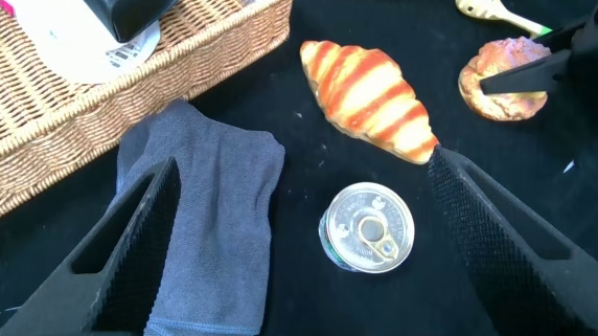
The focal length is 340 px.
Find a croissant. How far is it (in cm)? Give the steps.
Position in the image: (372, 108)
Opposite edges: (330, 41), (404, 159)
Size in pixels = √((404 − 330)² + (159 − 41)²) = 139 px
True size ≈ 12.4 cm
Distance from the camera = focal length × true size ÷ size in pixels = 340 × 12.4 ÷ 139 = 30.3 cm
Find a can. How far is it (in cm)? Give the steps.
Position in the image: (365, 227)
Opposite edges: (366, 182), (366, 272)
Size in pixels = 272 − 182 = 90 px
True size ≈ 6.6 cm
Distance from the camera = focal length × true size ÷ size in pixels = 340 × 6.6 ÷ 90 = 24.9 cm
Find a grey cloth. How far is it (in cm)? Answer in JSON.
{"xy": [205, 318], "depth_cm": 23.4}
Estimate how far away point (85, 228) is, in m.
0.256
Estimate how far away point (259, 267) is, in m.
0.251
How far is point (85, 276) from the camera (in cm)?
7.3
